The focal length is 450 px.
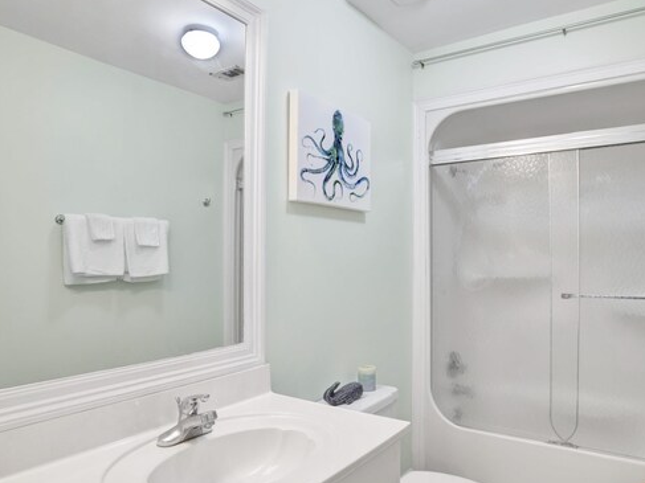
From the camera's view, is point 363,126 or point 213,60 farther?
point 363,126

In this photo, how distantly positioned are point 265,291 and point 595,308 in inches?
64.1

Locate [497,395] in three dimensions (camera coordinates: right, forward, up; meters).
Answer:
(0.93, 2.33, -0.82)

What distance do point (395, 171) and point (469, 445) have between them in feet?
4.82

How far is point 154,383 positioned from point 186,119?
74cm

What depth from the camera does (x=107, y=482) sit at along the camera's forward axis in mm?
932

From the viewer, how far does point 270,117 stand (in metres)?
1.61

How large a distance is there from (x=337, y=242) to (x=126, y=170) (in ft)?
3.00

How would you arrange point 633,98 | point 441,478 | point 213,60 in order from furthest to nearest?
point 633,98 → point 441,478 → point 213,60

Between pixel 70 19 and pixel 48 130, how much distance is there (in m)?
0.29

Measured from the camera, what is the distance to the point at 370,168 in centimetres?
207

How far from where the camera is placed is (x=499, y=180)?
2374 mm

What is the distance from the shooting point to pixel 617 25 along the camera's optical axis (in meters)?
1.95

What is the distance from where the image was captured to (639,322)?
79.3 inches

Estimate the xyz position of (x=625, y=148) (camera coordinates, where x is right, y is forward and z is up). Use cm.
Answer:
(143, 205, 44)

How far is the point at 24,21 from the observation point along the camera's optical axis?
1.04m

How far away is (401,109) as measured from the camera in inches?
94.3

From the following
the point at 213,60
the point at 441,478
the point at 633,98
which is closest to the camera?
the point at 213,60

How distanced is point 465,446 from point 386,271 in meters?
1.01

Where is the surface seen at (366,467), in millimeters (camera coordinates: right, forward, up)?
(103, 1035, -526)

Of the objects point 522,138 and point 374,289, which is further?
point 522,138

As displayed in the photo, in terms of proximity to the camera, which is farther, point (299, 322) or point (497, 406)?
point (497, 406)

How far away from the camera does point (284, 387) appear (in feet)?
5.36
